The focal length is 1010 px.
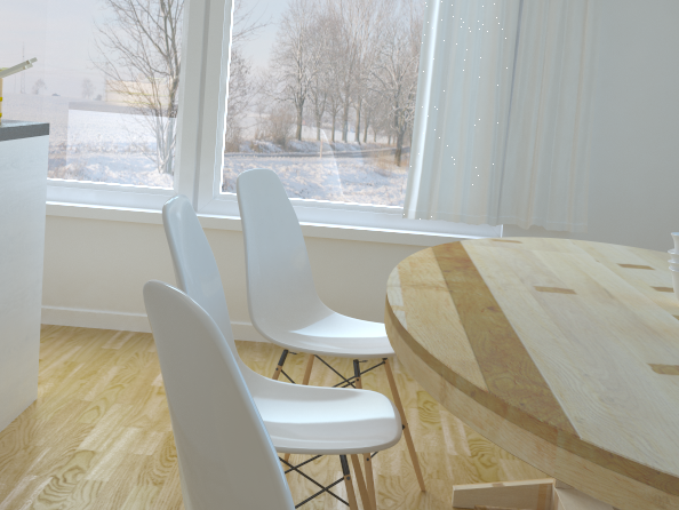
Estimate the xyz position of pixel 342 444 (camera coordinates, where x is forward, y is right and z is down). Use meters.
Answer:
(1.96, 0.01, 0.36)

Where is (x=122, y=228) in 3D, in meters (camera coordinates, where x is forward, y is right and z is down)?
(4.47, -0.95, -0.12)

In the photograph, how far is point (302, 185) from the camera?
451cm

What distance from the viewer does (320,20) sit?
439cm

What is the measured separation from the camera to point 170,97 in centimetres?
446

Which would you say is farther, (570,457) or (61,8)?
(61,8)

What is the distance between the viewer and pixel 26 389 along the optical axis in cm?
341

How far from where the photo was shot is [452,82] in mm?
4221

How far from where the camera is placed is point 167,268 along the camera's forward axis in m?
4.49

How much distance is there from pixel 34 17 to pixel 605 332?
334 centimetres

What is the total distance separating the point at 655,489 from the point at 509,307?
2.90 feet

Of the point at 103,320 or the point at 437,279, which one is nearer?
the point at 437,279

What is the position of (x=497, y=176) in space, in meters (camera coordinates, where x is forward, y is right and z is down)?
(4.26, 0.67, -0.33)

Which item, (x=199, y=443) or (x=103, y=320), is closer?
(x=199, y=443)

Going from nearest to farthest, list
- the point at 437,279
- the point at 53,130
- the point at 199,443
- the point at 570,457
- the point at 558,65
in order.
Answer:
the point at 199,443 < the point at 570,457 < the point at 437,279 < the point at 558,65 < the point at 53,130

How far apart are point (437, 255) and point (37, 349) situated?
1557 mm

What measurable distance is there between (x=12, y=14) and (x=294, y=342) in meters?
2.52

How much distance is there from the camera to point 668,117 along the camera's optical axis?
4.32m

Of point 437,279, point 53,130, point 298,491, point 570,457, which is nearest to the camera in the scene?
point 570,457

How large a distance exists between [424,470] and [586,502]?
0.57 metres

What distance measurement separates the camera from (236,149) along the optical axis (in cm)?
449

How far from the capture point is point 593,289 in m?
2.34

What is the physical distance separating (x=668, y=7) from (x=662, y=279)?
2106 millimetres
